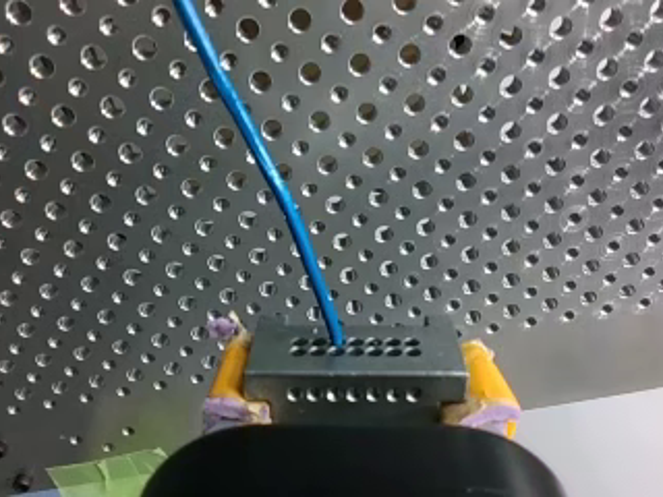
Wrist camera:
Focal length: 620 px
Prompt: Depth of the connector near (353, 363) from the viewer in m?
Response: 0.124 metres

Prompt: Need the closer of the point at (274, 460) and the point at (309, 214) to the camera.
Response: the point at (274, 460)

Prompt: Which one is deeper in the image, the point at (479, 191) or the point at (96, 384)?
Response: the point at (96, 384)

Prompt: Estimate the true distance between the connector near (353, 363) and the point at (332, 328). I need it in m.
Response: 0.009 metres

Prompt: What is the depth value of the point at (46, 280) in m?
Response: 0.297 metres

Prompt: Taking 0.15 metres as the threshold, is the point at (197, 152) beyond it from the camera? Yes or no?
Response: yes

